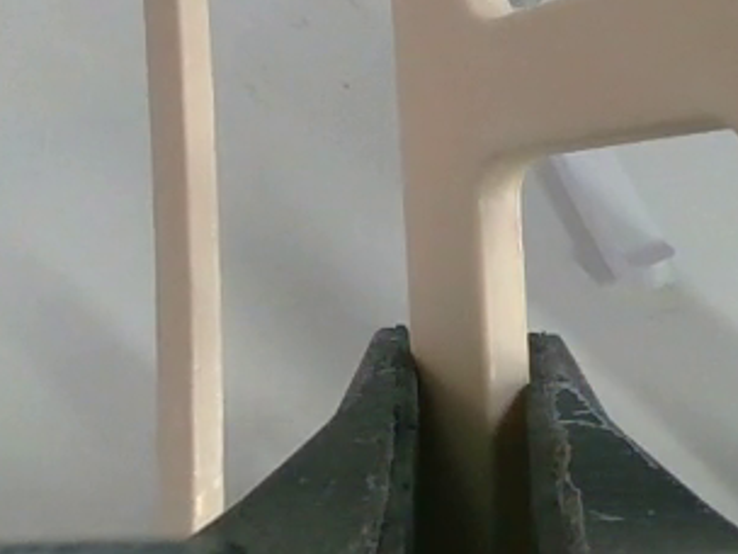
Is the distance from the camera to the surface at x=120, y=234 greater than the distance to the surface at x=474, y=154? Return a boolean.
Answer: true
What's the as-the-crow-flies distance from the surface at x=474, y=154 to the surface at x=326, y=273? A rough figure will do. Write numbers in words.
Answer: forty-five centimetres
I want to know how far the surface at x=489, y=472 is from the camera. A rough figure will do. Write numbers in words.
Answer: twelve centimetres
